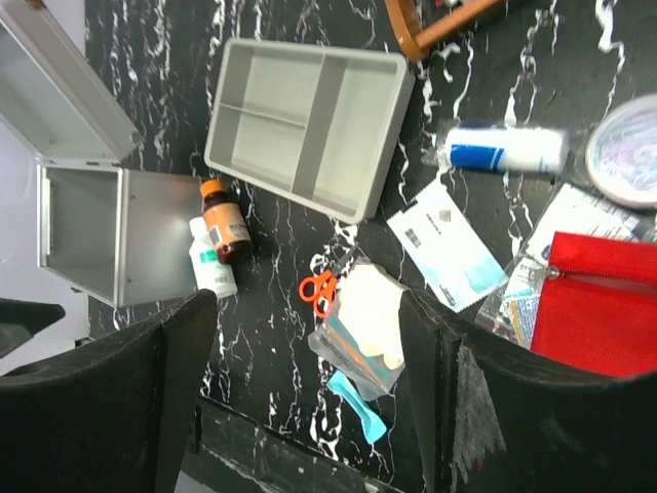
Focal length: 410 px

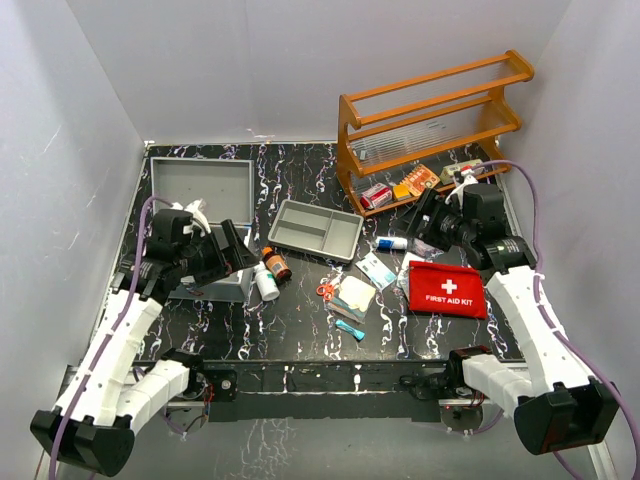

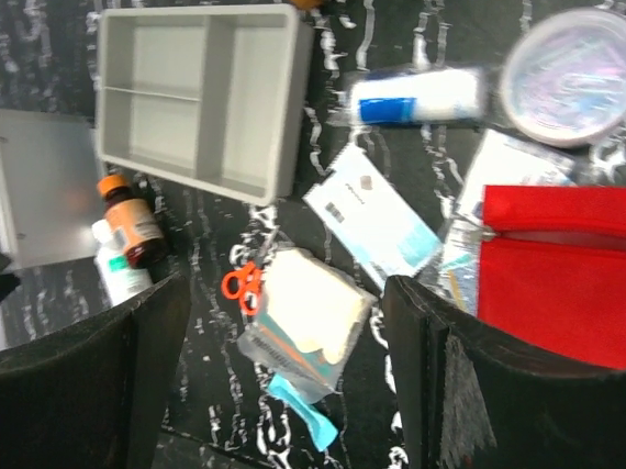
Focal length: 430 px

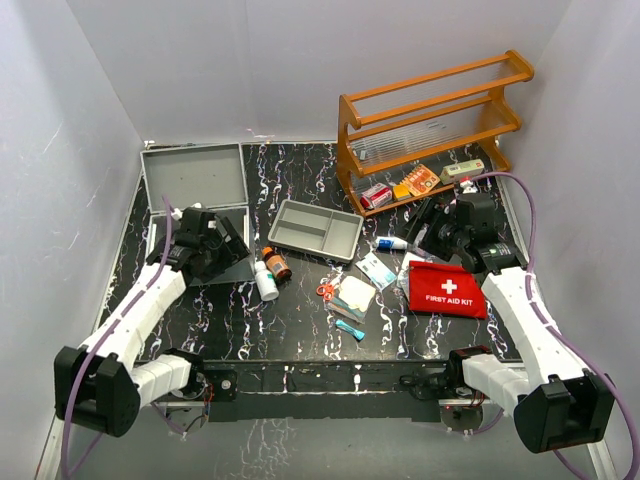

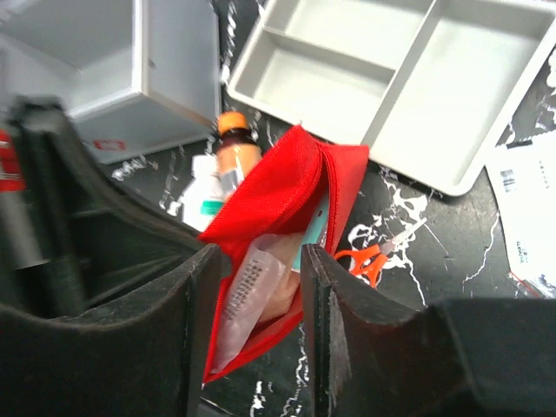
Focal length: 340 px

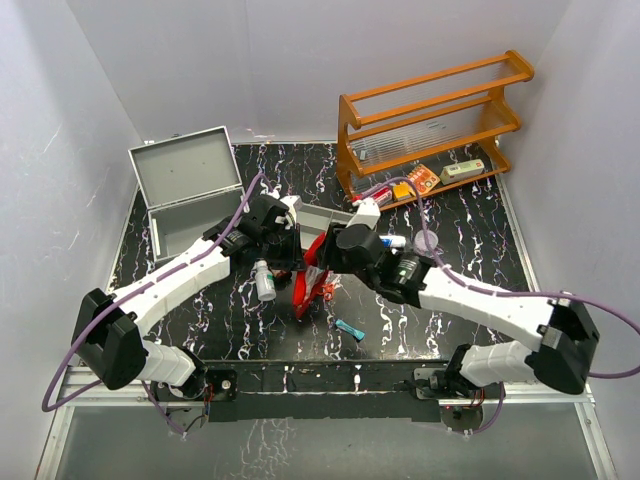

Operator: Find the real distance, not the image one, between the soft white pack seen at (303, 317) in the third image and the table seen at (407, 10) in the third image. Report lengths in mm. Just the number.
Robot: 236
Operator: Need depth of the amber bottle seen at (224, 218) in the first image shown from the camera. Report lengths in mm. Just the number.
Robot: 456
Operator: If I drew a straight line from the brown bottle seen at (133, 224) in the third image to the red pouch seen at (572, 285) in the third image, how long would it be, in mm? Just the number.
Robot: 370
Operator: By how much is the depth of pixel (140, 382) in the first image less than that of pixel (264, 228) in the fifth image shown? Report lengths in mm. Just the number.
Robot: 101
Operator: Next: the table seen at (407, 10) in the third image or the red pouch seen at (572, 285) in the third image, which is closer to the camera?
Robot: red pouch
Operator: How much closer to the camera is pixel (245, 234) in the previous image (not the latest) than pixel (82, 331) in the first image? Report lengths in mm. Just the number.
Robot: 608
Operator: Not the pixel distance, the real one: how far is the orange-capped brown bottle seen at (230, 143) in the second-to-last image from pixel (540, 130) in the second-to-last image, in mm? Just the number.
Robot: 250
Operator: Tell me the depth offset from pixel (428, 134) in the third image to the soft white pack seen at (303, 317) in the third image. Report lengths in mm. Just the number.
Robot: 65
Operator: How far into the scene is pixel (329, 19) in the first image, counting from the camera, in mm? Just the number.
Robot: 402
